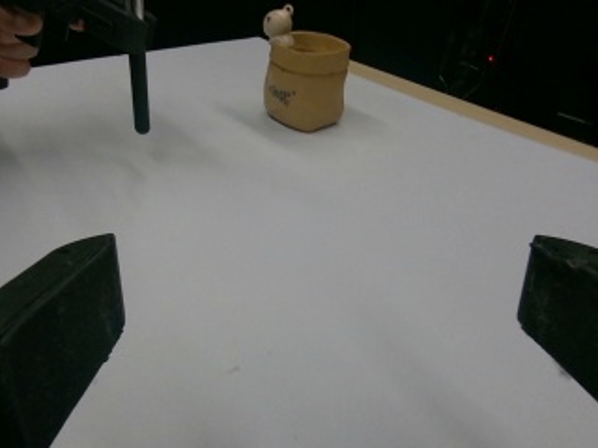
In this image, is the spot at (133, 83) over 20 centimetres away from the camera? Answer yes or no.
Yes.
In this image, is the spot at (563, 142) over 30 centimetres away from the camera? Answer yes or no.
Yes.
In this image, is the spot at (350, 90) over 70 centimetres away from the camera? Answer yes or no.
No.
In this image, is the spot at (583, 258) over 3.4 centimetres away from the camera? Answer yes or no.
Yes.
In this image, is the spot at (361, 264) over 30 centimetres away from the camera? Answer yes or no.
No.
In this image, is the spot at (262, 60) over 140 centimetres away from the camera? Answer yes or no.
No.
